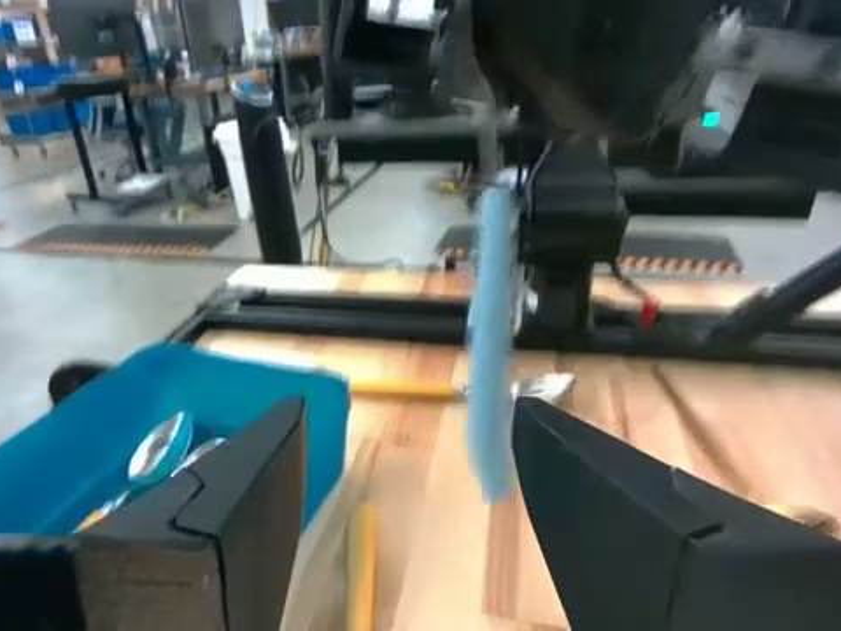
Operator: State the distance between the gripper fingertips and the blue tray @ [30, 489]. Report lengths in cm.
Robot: around 35.8 centimetres
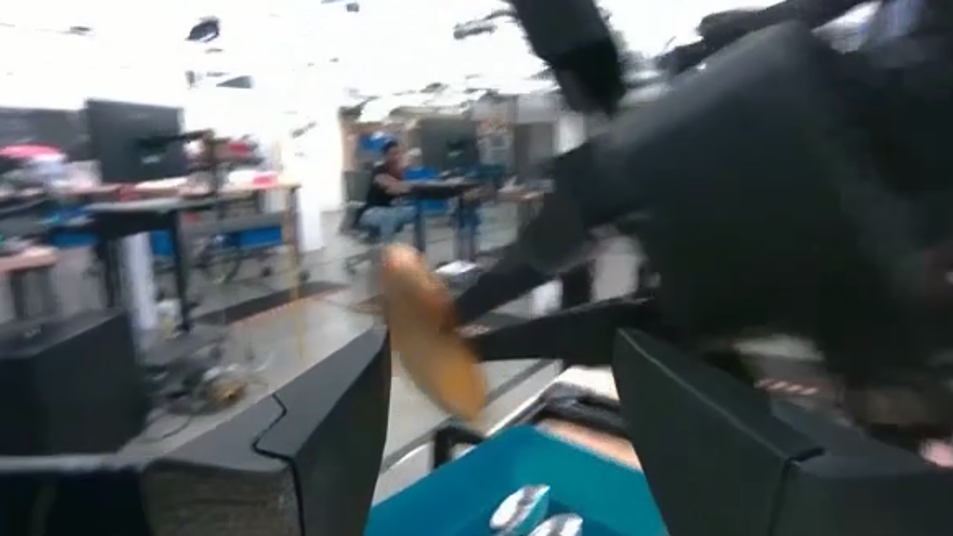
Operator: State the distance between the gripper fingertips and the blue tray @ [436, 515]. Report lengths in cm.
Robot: around 43.0 centimetres
